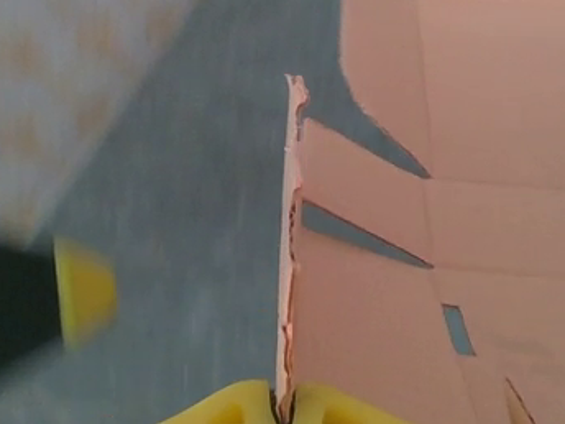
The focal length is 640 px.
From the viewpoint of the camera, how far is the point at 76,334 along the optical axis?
0.238 meters

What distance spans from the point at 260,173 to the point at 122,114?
22.4cm

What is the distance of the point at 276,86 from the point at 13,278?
39.1 cm

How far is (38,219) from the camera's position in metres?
0.668

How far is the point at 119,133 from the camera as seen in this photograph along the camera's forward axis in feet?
2.201

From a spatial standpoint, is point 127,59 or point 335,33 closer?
point 335,33

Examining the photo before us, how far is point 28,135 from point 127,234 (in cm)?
21.5

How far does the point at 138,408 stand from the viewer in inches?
19.05

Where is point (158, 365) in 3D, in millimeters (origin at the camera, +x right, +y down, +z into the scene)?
(-94, 116, 494)

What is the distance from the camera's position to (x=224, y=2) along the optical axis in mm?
696

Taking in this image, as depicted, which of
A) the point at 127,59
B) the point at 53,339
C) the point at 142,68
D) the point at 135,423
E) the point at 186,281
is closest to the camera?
the point at 53,339

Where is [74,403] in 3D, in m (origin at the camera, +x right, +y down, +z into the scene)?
(-0.165, 0.151, 0.518)

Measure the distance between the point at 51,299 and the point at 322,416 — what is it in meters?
0.176

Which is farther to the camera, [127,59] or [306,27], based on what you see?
[127,59]

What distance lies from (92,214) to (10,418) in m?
0.192

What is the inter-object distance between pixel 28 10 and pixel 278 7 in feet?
0.875

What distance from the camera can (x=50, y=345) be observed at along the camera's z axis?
0.760 feet

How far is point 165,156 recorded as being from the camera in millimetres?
613

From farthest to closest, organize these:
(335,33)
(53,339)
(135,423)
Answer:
(335,33), (135,423), (53,339)

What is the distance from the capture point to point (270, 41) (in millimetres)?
619

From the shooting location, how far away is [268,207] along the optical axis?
1.693 feet

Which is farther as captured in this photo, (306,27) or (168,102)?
(168,102)

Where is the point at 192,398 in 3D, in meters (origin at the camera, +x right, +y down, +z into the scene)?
(-0.063, 0.132, 0.464)
